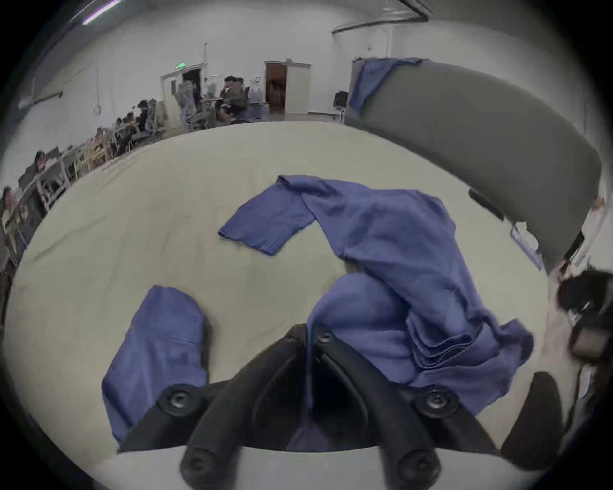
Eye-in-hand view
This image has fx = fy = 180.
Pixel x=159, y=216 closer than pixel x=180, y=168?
Yes.

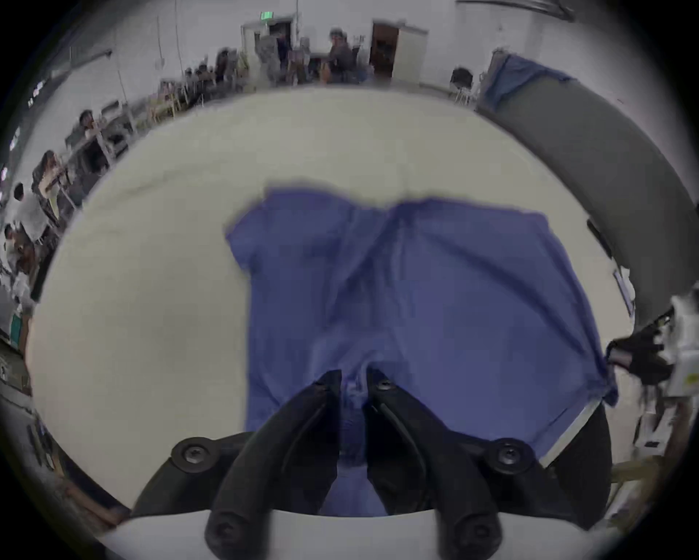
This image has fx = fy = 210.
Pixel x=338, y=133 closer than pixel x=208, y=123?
Yes.

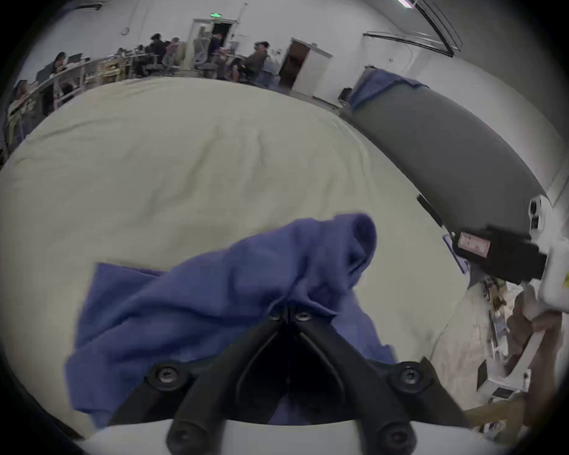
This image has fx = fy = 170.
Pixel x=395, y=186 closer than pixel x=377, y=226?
No.

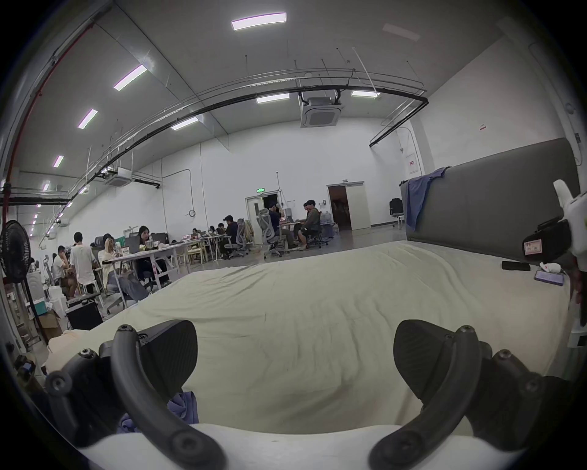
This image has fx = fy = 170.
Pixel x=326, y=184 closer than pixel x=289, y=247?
No.

